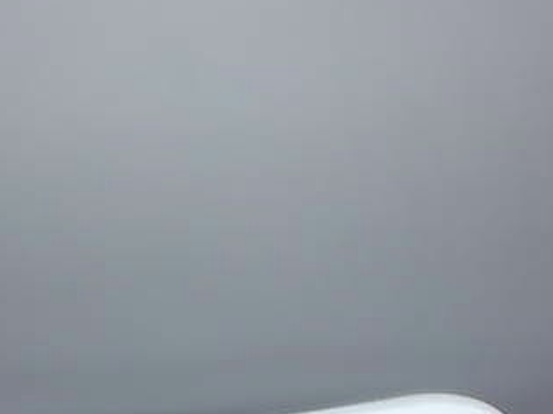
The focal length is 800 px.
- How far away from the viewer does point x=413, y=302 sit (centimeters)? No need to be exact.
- 84 cm
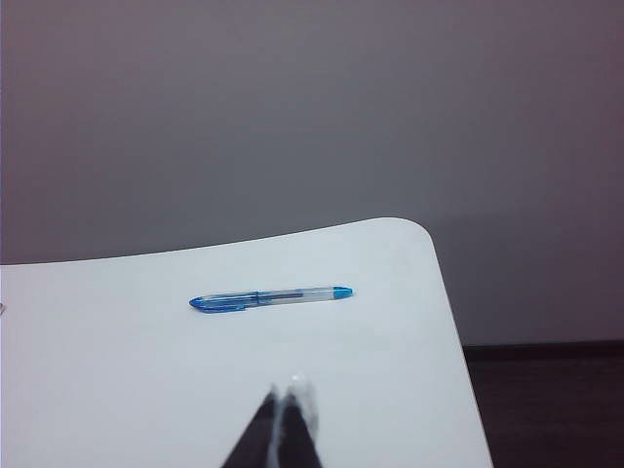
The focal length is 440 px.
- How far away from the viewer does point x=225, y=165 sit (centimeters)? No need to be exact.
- 83 cm
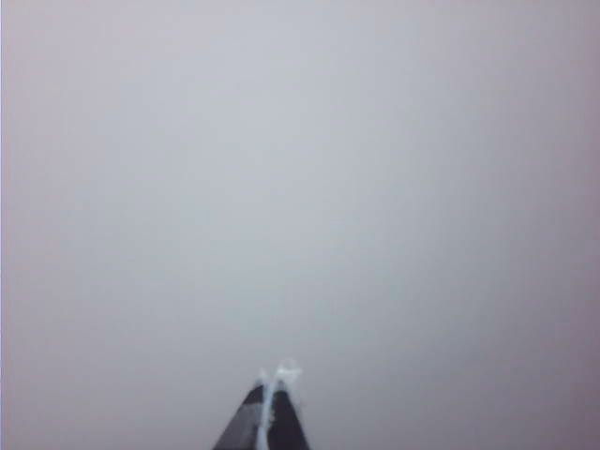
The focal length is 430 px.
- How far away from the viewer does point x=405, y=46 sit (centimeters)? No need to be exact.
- 63 cm
